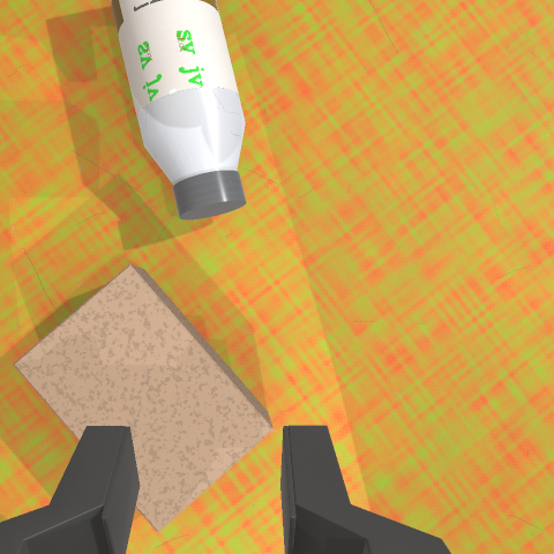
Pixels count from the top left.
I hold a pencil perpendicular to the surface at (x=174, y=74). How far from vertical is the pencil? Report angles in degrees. about 6 degrees
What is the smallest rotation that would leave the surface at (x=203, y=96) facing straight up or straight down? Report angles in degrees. about 18 degrees
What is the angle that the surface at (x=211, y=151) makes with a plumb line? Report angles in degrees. about 61 degrees
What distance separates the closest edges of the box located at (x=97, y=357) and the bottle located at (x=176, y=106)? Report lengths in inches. about 1.1 inches
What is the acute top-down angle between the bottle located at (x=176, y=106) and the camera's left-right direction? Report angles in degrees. about 76 degrees
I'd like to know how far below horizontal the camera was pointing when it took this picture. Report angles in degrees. about 84 degrees
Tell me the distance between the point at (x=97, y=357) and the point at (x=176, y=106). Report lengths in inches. about 4.1 inches
